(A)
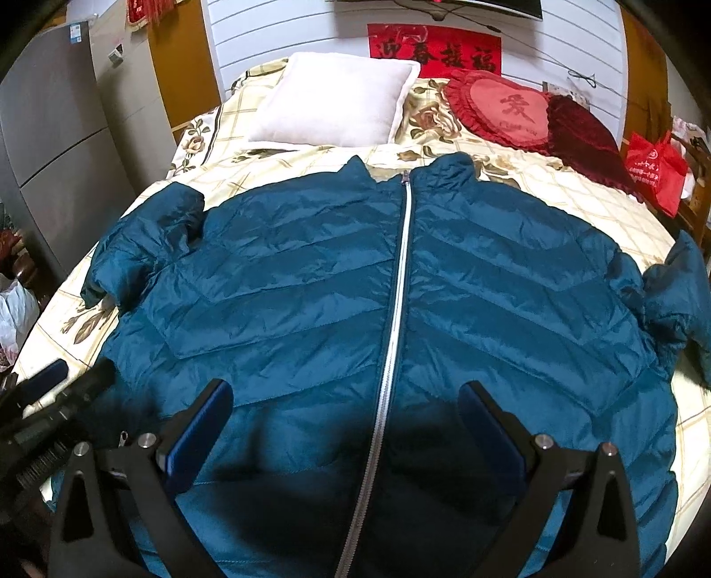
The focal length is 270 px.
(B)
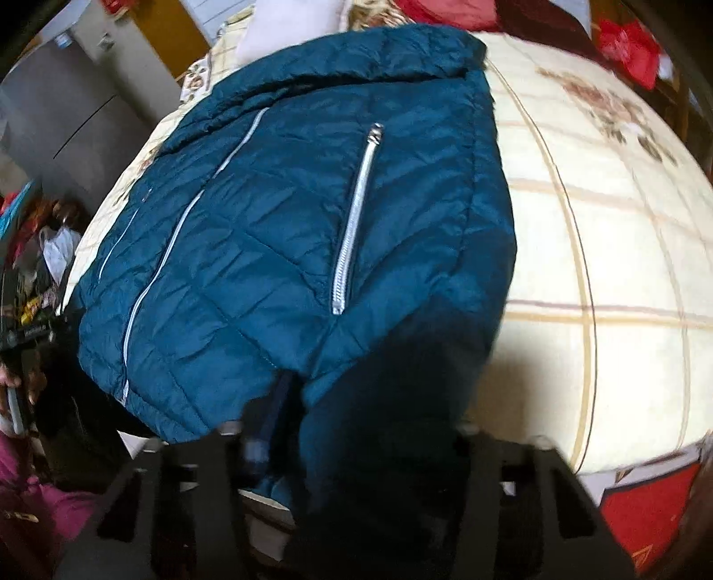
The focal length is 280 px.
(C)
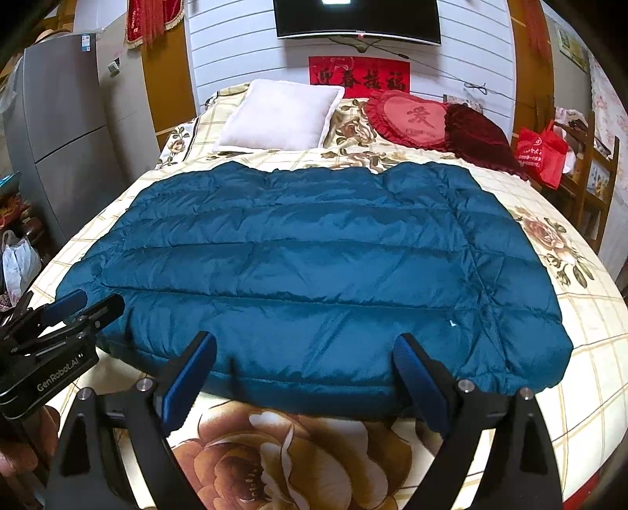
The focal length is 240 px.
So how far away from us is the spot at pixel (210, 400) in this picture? 17.2 cm.
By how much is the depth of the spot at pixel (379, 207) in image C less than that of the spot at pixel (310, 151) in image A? 30.1 cm.
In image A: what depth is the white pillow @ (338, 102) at 53.9 cm.
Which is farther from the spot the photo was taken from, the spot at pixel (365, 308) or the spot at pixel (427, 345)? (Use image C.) The spot at pixel (365, 308).
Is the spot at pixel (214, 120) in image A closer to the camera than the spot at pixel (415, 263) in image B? No.
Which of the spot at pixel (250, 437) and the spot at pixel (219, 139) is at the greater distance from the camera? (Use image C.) The spot at pixel (219, 139).
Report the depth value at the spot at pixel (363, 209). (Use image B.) 15.9 cm.
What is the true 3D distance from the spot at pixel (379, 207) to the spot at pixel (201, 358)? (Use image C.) 19.5 cm.
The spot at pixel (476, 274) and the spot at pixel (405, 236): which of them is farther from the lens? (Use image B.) The spot at pixel (405, 236).
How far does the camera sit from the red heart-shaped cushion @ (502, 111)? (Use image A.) 61.8 cm.
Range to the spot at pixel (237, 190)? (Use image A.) 43.0 cm.
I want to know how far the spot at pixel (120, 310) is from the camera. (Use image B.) 19.7 cm.
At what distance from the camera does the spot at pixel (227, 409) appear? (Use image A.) 10.3 cm.
